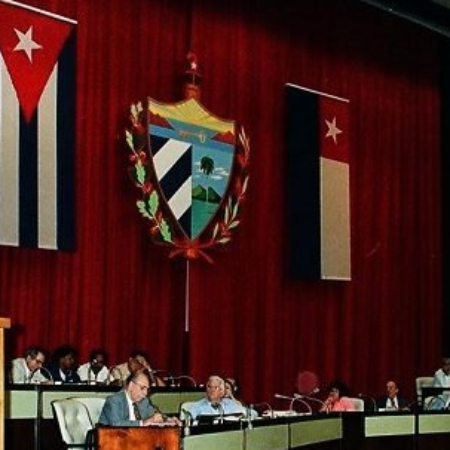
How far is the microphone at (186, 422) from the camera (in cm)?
718.8
